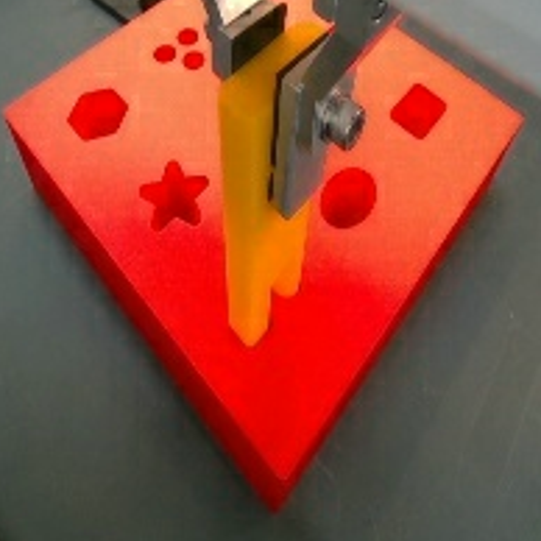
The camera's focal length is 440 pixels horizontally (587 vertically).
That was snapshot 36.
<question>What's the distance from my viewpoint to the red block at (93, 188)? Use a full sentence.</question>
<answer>By my estimate, the red block at (93, 188) is 233 millimetres from the camera.</answer>
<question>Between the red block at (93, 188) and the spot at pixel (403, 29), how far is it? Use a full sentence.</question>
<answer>Going straight from the spot at pixel (403, 29) to the red block at (93, 188) covers 302 millimetres.</answer>
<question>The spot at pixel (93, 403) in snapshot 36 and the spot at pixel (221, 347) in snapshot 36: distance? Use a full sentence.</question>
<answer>In the real scene, the spot at pixel (93, 403) in snapshot 36 and the spot at pixel (221, 347) in snapshot 36 are separated by 86 millimetres, point to point.</answer>
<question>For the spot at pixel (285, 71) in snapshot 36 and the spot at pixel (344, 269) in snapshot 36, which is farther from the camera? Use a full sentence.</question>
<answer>Of the spot at pixel (285, 71) in snapshot 36 and the spot at pixel (344, 269) in snapshot 36, the one with the larger depth is the spot at pixel (344, 269) in snapshot 36.</answer>
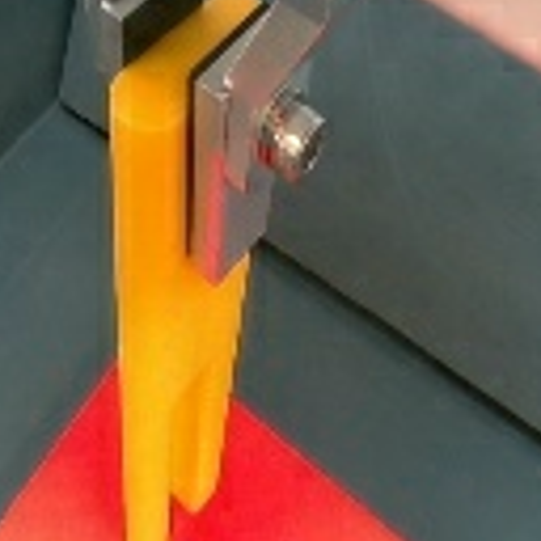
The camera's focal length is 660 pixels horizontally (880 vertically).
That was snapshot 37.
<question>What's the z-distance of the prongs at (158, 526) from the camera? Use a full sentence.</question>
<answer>The z-distance from the camera to the prongs at (158, 526) is 217 millimetres.</answer>
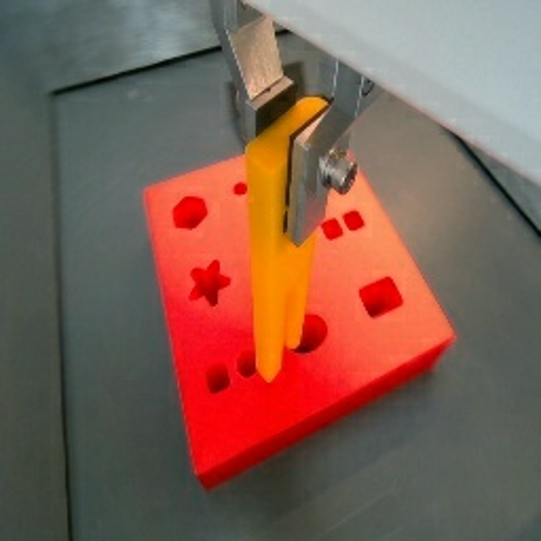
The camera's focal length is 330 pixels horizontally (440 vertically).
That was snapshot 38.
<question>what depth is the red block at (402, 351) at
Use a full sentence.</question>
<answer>Looking through the camera, the red block at (402, 351) is about 276 millimetres away.</answer>
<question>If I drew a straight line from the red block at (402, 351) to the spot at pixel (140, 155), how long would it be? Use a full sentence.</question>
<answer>Measured point to point, the red block at (402, 351) and the spot at pixel (140, 155) are 376 millimetres apart.</answer>
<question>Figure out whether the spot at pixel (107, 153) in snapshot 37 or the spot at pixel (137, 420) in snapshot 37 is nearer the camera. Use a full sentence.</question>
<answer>Out of the spot at pixel (137, 420) in snapshot 37 and the spot at pixel (107, 153) in snapshot 37, closest to the camera is the spot at pixel (137, 420) in snapshot 37.</answer>
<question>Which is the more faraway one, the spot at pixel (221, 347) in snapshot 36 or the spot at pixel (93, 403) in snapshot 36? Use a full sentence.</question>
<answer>Of the spot at pixel (221, 347) in snapshot 36 and the spot at pixel (93, 403) in snapshot 36, the one sitting further away is the spot at pixel (93, 403) in snapshot 36.</answer>
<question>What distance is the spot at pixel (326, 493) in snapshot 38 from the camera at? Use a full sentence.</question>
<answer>The z-distance from the camera to the spot at pixel (326, 493) in snapshot 38 is 273 millimetres.</answer>
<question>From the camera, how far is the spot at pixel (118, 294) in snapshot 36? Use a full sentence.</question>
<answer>The depth of the spot at pixel (118, 294) in snapshot 36 is 246 millimetres.</answer>
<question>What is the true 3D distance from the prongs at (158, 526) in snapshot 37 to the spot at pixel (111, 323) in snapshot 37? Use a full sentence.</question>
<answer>Measured point to point, the prongs at (158, 526) in snapshot 37 and the spot at pixel (111, 323) in snapshot 37 are 154 millimetres apart.</answer>
